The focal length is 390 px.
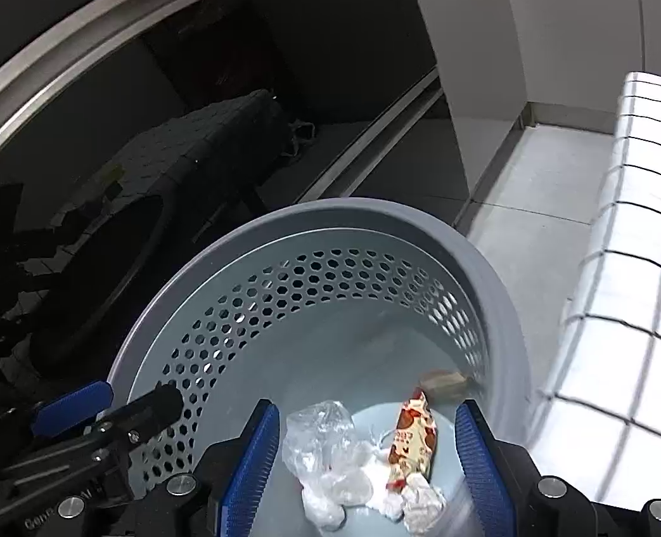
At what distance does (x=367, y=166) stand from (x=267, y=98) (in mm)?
332

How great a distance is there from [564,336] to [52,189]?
4.603 ft

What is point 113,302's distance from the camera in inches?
12.21

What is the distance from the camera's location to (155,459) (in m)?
0.236

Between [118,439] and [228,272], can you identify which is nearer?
[118,439]

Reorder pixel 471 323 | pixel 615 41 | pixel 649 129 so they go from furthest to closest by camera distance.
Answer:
pixel 615 41 > pixel 649 129 > pixel 471 323

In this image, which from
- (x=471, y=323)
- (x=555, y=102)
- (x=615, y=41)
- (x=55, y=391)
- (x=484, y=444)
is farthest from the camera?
(x=555, y=102)

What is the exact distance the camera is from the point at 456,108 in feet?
2.160

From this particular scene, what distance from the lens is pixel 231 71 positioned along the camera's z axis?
1.228 m

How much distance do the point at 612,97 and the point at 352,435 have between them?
3.522 feet

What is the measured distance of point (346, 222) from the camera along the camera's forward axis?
0.260 metres

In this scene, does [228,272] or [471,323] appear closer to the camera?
[471,323]

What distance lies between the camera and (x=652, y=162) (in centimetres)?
20.7

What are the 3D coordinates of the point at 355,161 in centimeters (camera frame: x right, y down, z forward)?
(3.1, -13.8, 48.8)

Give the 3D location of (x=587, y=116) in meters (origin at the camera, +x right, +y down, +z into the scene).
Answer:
(0.718, -0.471, 0.880)

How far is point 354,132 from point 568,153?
758 mm

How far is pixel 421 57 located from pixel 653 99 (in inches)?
14.55

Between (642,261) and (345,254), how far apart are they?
19.9 centimetres

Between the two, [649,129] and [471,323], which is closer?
[471,323]

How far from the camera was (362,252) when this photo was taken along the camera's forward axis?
0.890ft

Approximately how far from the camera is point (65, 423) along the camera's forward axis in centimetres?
17.0

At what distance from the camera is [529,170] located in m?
0.902

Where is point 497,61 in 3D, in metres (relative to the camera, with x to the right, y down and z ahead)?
(0.373, -0.504, 0.765)
